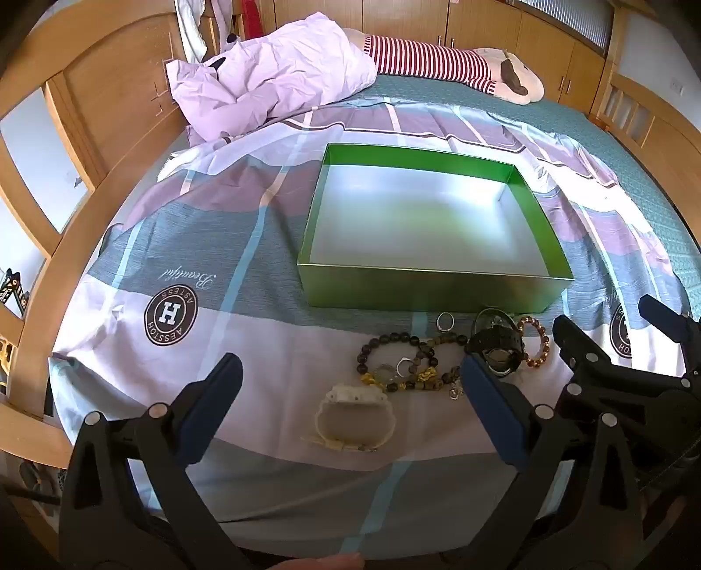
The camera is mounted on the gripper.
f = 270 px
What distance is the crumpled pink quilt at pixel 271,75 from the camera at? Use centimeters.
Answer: 49.3 cm
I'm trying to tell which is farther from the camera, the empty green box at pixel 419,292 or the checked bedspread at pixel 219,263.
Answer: The checked bedspread
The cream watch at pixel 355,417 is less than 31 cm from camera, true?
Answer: Yes
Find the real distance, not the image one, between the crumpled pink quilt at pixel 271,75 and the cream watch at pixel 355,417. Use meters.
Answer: 0.698 m
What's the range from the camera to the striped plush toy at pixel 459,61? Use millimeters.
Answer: 730 mm
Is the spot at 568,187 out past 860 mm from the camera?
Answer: No
